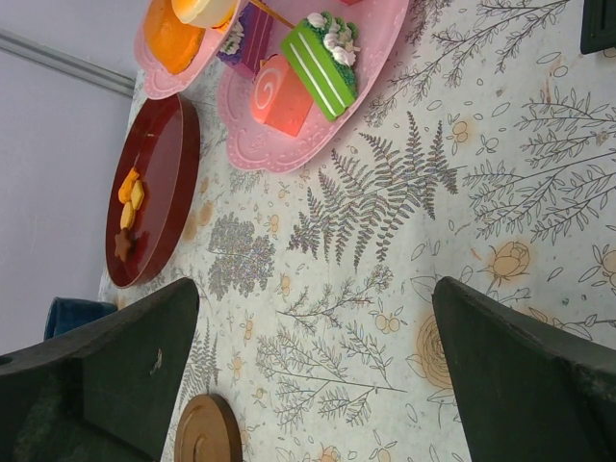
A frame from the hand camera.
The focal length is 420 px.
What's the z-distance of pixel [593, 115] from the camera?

The camera is 18.6cm from pixel [593, 115].

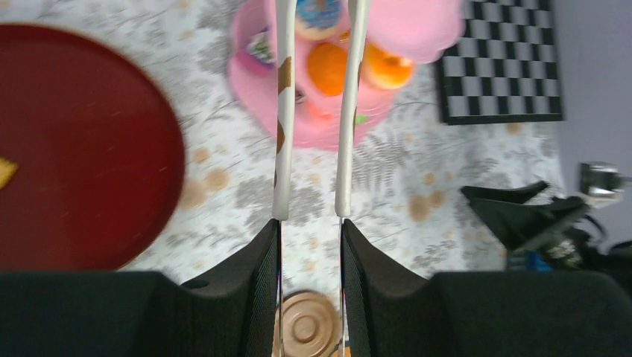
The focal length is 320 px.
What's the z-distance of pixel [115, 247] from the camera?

The camera is 39.1cm from pixel [115, 247].

